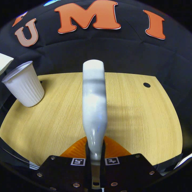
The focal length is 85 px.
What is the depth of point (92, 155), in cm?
9.8
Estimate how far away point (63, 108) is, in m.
0.350
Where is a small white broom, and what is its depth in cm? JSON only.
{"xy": [94, 101], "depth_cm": 11.7}
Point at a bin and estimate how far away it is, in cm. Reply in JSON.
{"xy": [23, 84], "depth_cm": 27.5}
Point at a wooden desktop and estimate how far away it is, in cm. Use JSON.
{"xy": [134, 120], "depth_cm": 28.8}
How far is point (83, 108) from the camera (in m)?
0.121
